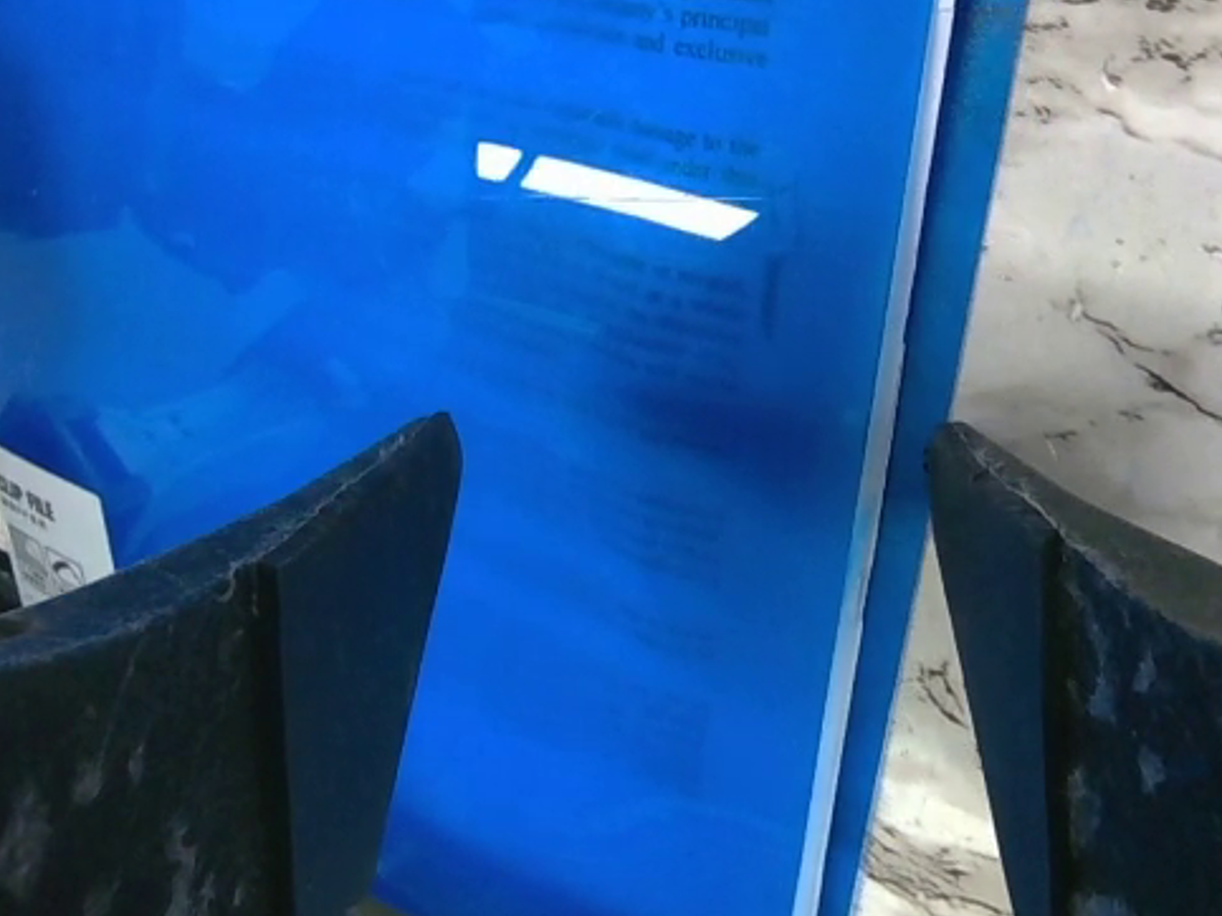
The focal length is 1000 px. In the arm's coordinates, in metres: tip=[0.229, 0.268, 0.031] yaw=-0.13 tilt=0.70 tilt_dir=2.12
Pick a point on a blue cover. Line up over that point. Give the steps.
Blue cover: at (393, 64)
Where the gripper would land: (746, 402)
Offset right in the picture ≈ -0.069 m
Offset up in the picture ≈ 0.054 m
Picture right, in the arm's axes = (cos(yaw), sin(yaw)) = (cos(-0.13), sin(-0.13)) = (0.992, -0.130)
Picture up, in the arm's axes = (-sin(yaw), cos(yaw)) = (0.130, 0.992)
Move = offset right × picture right + offset up × picture up = -0.069 × (0.992, -0.130) + 0.054 × (0.130, 0.992) = (-0.061, 0.063) m
Goal = tip + move = (0.229, 0.268) + (-0.061, 0.063) = (0.168, 0.331) m
Length of the move = √((-0.061)² + 0.063²) = 0.088 m
Already lined up (within 0.02 m)? 0.088 ≥ 0.02, so no
